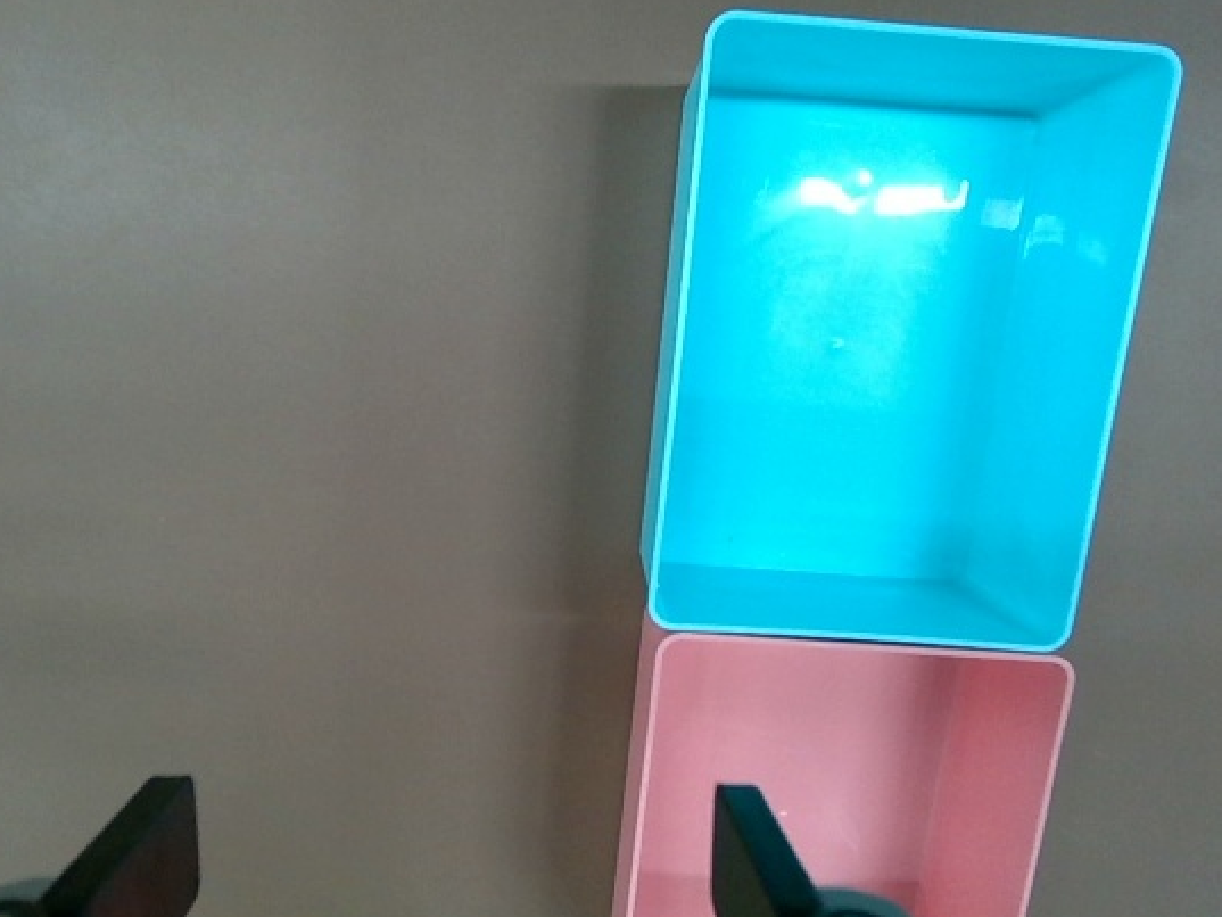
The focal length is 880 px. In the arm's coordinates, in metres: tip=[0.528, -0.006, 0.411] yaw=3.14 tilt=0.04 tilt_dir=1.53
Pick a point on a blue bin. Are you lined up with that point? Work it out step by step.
Blue bin: at (881, 604)
Spot straight below the gripper: (497, 472)
Gap right in the picture ≈ 0.235 m
Gap up in the picture ≈ -0.079 m
Picture right, in the arm's axes = (cos(yaw), sin(yaw)) = (cos(3.14), sin(3.14)) = (-1.000, 0.002)
Picture up, in the arm's axes = (-sin(yaw), cos(yaw)) = (-0.002, -1.000)
Move = gap right * picture right + gap up * picture up = 0.235 * (-1.000, 0.002) + (-0.079) * (-0.002, -1.000) = (-0.235, 0.079) m
Target = tip + move = (0.528, -0.006) + (-0.235, 0.079) = (0.293, 0.073) m
Distance to move = sqrt((-0.235)^2 + 0.079^2) = 0.248 m
Lined up (within 0.02 m)? 0.248 >= 0.02, so no
